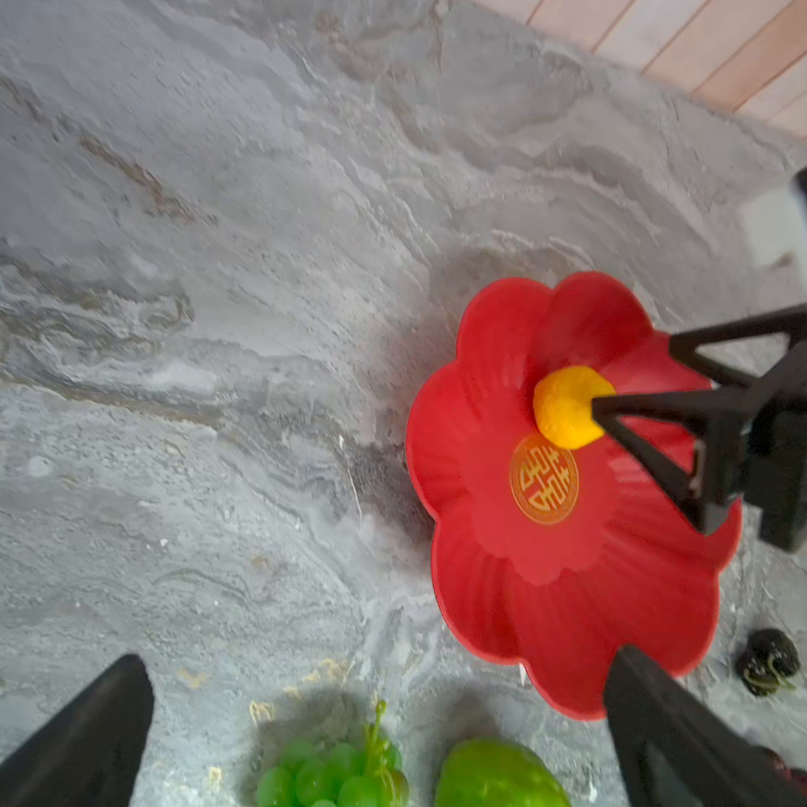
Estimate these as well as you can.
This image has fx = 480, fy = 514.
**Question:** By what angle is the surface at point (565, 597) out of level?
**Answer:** approx. 32 deg

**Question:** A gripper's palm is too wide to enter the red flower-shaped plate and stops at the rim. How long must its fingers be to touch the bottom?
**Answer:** approx. 0.048 m

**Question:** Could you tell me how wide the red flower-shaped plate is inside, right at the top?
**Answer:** approx. 0.232 m

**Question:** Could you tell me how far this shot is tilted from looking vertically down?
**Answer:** approx. 25 deg

